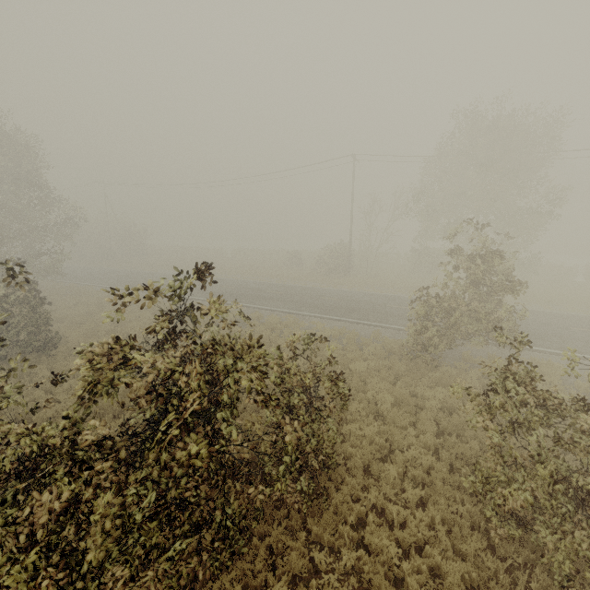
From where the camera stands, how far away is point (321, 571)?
19.2 feet

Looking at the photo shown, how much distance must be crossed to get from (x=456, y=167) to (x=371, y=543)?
95.3ft

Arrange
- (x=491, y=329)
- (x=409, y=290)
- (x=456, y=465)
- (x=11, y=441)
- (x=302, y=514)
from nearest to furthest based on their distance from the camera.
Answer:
(x=11, y=441), (x=302, y=514), (x=456, y=465), (x=491, y=329), (x=409, y=290)

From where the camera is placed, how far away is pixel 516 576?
5723 mm

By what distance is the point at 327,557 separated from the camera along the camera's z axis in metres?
5.71

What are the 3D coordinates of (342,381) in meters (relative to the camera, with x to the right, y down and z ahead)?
(1.07, 1.95, 6.66)

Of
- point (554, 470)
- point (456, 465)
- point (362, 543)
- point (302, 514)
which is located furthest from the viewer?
point (456, 465)

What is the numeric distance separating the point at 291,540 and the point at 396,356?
972 centimetres

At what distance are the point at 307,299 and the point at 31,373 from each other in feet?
53.5

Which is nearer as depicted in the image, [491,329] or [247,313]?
[491,329]

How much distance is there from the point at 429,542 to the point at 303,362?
786 cm

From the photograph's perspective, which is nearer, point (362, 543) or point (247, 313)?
point (362, 543)

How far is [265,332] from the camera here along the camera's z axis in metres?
16.2

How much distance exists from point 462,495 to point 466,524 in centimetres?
90

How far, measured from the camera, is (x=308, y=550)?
6.23 metres

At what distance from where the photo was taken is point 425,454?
8156 mm

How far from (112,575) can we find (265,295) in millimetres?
20279

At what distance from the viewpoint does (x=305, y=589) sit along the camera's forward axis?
533cm

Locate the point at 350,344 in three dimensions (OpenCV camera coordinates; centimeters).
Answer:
(287, 254, 1516)

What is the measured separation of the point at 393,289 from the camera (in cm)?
2636

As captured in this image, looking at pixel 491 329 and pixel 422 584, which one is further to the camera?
pixel 491 329

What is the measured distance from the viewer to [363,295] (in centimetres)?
2383

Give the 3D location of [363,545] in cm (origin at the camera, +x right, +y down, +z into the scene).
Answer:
(147, 536, 631)
